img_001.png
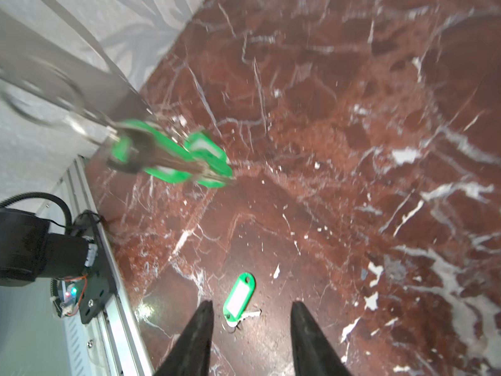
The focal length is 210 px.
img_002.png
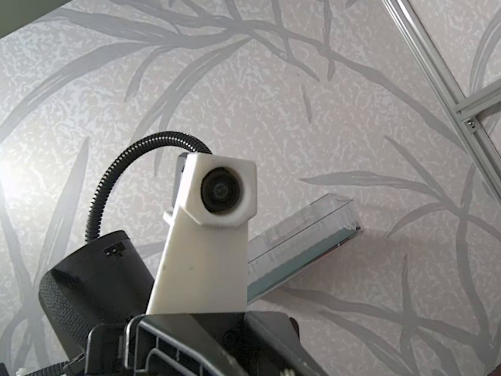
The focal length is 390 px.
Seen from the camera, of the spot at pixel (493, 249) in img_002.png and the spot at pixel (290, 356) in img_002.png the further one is the spot at pixel (493, 249) in img_002.png.
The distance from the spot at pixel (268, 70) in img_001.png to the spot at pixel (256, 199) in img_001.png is 19.1 cm.
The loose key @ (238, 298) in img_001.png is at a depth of 22.1 cm.
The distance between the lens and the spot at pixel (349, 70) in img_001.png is 25.4 cm.
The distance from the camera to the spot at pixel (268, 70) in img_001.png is 32.1 cm.
